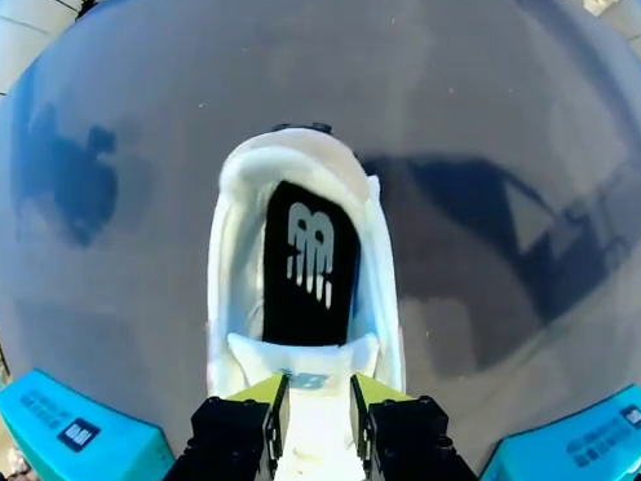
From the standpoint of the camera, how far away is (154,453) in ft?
0.663

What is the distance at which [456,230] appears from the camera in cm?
19.2

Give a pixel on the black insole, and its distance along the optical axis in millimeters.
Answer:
(309,265), 159 millimeters

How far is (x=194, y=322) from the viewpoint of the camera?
8.43 inches

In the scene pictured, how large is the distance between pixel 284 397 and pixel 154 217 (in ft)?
0.644

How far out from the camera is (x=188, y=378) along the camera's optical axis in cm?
22.0

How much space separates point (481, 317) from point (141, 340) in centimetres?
32.2

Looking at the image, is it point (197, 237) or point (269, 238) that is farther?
point (197, 237)

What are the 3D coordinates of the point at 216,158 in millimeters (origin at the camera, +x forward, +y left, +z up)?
(202, 83, 67)

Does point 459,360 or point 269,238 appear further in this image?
point 459,360

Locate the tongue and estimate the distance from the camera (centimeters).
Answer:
(296, 363), 11.0 centimeters

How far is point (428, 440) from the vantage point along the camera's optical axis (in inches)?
2.35

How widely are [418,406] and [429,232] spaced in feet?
0.468

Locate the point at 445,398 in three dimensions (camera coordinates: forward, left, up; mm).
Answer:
(201, -116, -142)

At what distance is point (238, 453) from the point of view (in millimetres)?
57

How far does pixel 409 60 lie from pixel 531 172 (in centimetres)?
14.1

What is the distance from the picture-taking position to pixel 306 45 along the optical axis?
0.189 meters

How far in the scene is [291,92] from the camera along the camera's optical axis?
0.194 meters

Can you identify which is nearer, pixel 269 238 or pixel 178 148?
pixel 269 238
